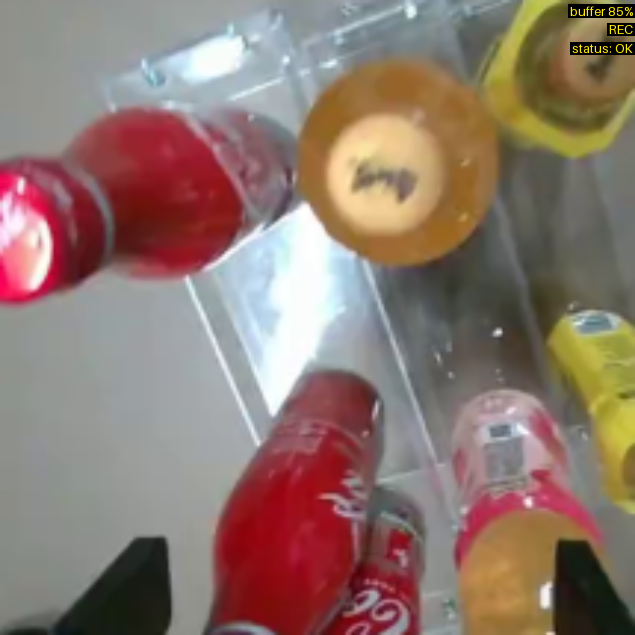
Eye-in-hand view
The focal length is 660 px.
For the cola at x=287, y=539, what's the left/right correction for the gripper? 29 millimeters to the left
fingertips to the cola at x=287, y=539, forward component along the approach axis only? 50 millimeters
